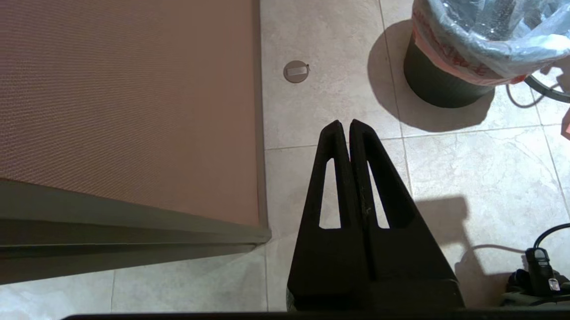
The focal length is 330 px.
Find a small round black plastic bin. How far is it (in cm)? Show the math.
Location: (437, 86)
Opposite edges: (404, 61), (473, 102)
Apparent span = √((473 - 404)² + (102 - 61)²) = 80 px
Real span ≈ 17.3 cm
Distance = focal length · real span / apparent span = 330 · 17.3 / 80 = 71.4 cm
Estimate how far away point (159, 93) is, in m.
0.26
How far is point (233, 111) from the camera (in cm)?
48.4
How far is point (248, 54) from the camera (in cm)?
64.4
